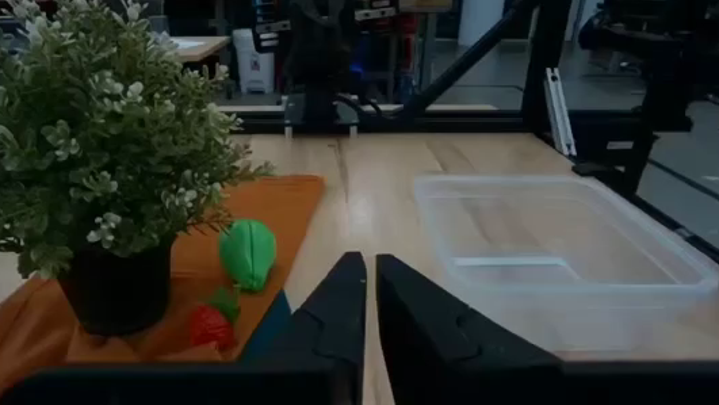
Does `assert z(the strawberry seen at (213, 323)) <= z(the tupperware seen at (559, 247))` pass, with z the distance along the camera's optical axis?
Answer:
yes
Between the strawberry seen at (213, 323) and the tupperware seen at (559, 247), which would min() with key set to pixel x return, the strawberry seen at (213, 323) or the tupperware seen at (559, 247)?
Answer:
the strawberry
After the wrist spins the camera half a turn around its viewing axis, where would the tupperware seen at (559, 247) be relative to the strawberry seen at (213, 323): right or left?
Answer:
left
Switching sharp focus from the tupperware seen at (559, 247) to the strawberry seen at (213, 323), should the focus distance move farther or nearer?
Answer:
nearer
